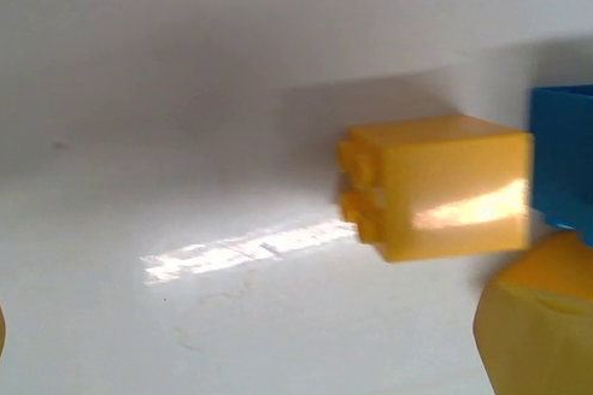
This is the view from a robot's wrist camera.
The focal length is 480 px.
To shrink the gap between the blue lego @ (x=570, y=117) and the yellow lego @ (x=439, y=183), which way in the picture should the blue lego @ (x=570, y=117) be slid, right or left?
Left.
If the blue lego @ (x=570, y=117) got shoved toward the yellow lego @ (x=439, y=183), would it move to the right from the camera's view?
No.
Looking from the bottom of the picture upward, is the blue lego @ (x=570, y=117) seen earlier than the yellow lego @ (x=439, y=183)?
No.
